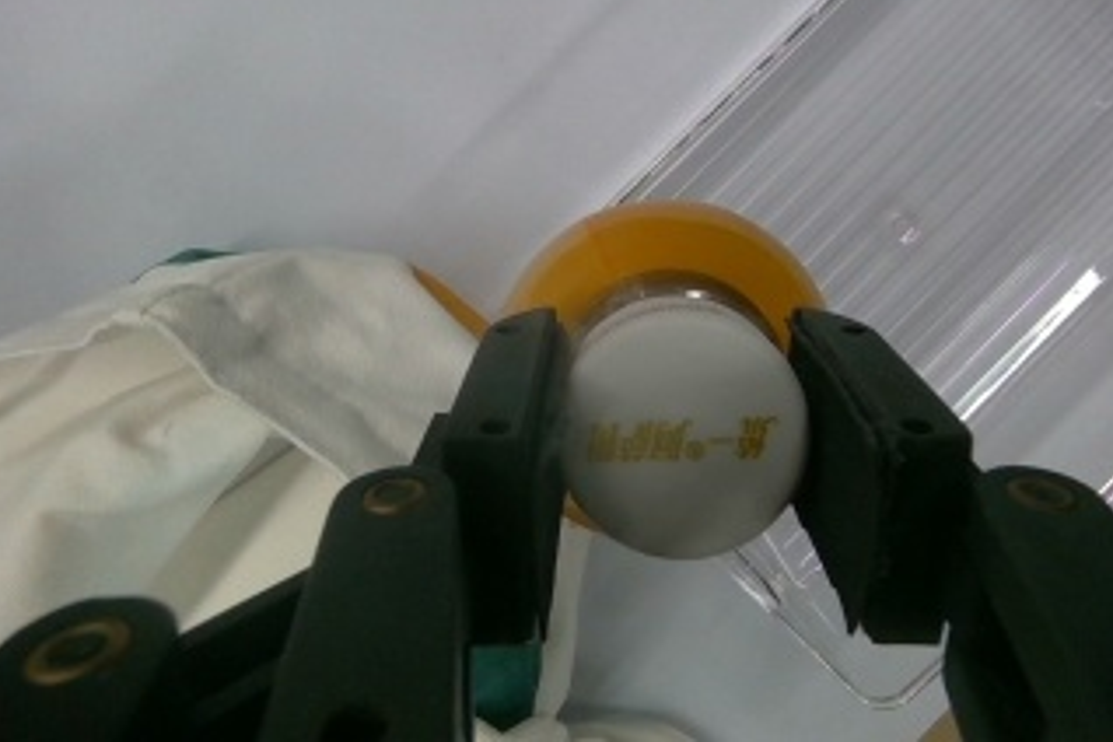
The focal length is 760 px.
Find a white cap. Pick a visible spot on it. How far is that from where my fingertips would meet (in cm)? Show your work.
Where the fingertips would meet: at (667, 372), depth ≈ 11.4 cm
White cap: at (687, 442), depth ≈ 9.1 cm
Forward = object depth - fingertip depth = 9.1 - 11.4 = -2.3 cm
Right of the fingertips ≈ 0.1 cm
Down from the fingertips ≈ 0.7 cm
Total distance = sqrt(forward^2 + right^2 + down^2) = sqrt((-2.3)^2 + 0.1^2 + 0.7^2) = 2.4 cm
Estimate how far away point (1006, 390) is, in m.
0.290
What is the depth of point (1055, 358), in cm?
29.1
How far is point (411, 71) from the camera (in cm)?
26.5
